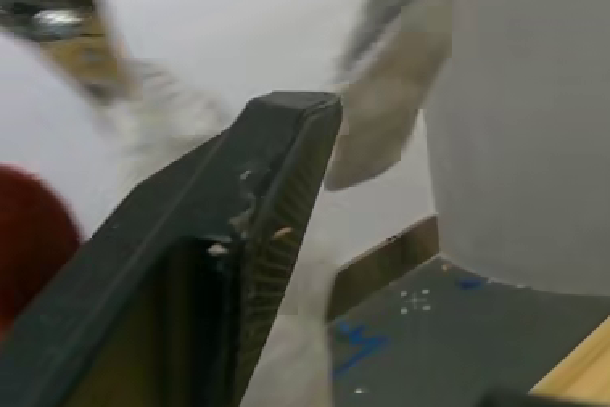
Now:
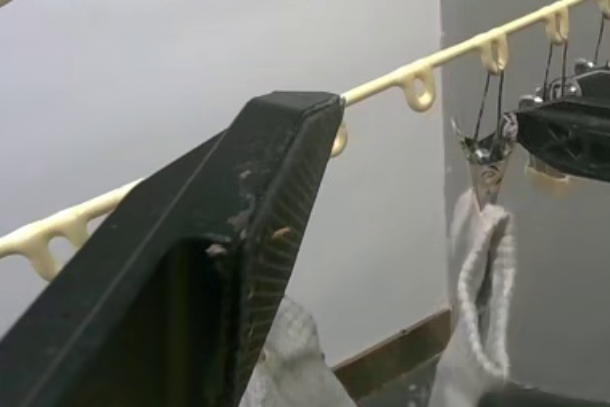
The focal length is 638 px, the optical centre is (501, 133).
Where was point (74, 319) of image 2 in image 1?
on the gripper
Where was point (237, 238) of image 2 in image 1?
on the gripper
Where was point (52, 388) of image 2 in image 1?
on the gripper
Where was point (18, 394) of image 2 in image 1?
on the gripper
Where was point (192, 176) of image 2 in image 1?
on the gripper
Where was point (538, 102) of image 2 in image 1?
moved
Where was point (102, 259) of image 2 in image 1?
on the gripper
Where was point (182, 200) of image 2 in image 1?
on the gripper
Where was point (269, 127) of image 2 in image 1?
on the gripper
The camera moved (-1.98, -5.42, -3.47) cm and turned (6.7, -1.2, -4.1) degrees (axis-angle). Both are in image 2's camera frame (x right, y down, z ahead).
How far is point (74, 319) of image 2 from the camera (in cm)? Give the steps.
Match in image 1: it moves with the camera, so can't triangulate
Depth by eye ≈ 5.7 cm
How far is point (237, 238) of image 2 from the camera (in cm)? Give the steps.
Match in image 1: it moves with the camera, so can't triangulate
Depth by eye ≈ 6.3 cm
